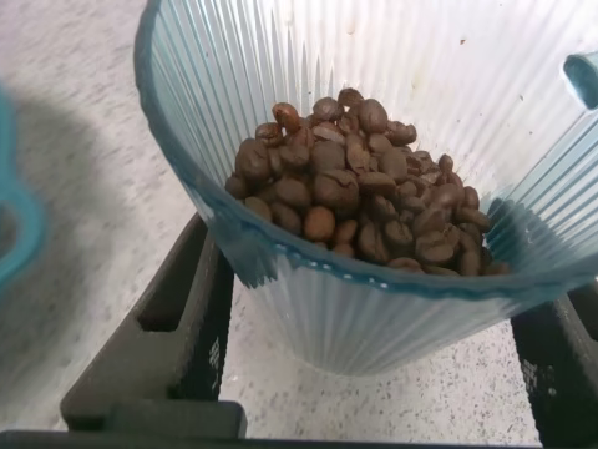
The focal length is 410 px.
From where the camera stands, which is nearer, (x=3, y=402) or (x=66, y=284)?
(x=3, y=402)

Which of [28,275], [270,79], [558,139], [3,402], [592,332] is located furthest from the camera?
[28,275]

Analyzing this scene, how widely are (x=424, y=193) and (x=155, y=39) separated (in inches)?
3.03

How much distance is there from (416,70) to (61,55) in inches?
11.51

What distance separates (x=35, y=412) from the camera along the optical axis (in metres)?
0.221

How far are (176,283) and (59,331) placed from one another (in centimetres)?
19.1

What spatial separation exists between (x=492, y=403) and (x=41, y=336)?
1.005 feet

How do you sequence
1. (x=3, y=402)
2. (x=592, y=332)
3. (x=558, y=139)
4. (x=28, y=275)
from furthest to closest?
(x=28, y=275) → (x=3, y=402) → (x=558, y=139) → (x=592, y=332)

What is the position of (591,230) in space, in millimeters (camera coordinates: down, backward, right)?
(1, -81, 62)

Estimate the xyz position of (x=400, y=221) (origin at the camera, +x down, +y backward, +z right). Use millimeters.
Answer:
(-1, -109, 28)

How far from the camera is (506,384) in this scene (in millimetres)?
305

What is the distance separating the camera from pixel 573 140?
0.097 meters

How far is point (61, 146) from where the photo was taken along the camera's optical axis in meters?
0.285

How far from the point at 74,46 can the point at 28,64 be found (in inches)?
1.37

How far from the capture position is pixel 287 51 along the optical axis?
0.121 meters

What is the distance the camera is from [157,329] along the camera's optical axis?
0.083 meters

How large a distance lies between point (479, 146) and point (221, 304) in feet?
0.304

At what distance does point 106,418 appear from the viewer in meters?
0.065

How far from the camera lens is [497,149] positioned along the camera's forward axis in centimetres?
12.1

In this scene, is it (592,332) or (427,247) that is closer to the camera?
(592,332)

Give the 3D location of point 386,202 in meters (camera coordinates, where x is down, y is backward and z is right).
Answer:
(-0.006, -0.109, 0.024)

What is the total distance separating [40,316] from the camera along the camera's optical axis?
0.787 ft
